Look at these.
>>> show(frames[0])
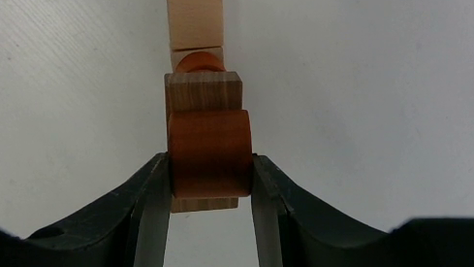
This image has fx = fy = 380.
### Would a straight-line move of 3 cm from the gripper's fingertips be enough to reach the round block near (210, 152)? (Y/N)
Y

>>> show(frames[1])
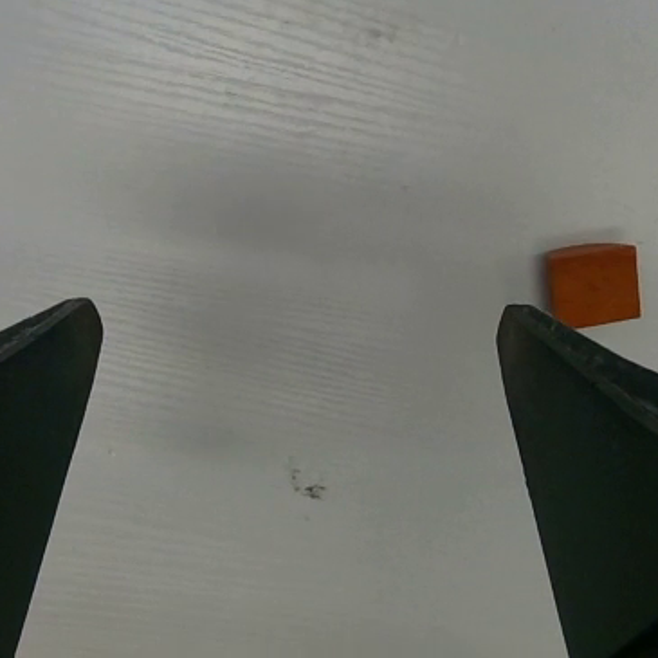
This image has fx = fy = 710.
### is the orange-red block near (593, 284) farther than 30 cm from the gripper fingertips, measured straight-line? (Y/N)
N

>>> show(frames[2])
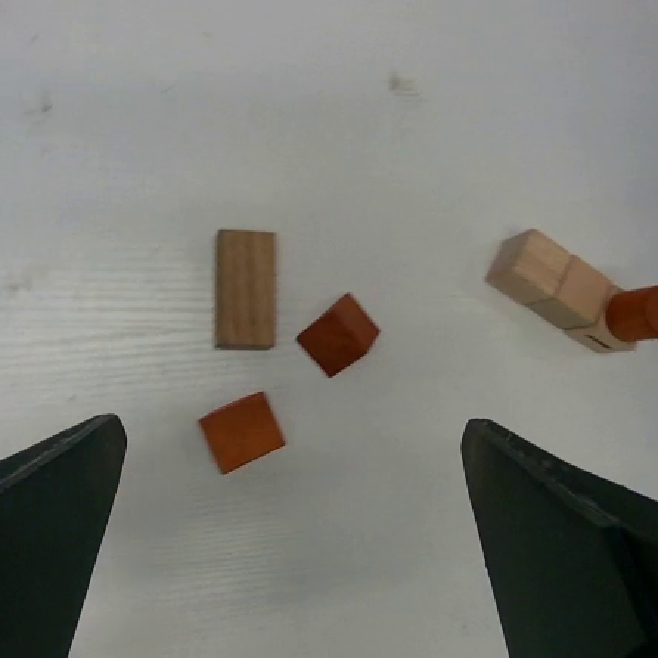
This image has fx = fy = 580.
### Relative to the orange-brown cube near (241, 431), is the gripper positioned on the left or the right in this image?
right

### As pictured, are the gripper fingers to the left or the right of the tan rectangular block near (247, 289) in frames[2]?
right

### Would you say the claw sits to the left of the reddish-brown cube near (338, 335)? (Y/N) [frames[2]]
Y

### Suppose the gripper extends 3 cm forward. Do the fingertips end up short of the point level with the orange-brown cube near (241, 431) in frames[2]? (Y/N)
Y

